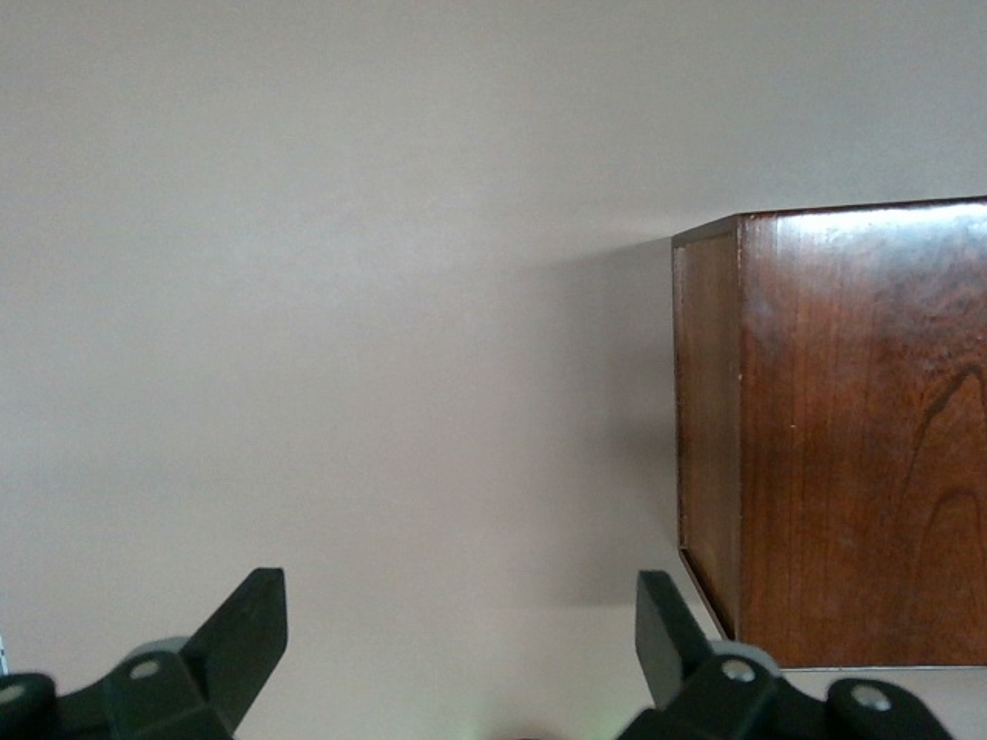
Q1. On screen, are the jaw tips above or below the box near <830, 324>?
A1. below

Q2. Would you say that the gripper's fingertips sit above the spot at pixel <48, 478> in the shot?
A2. no

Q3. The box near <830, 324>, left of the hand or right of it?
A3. right

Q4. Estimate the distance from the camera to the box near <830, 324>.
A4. about 0.413 m

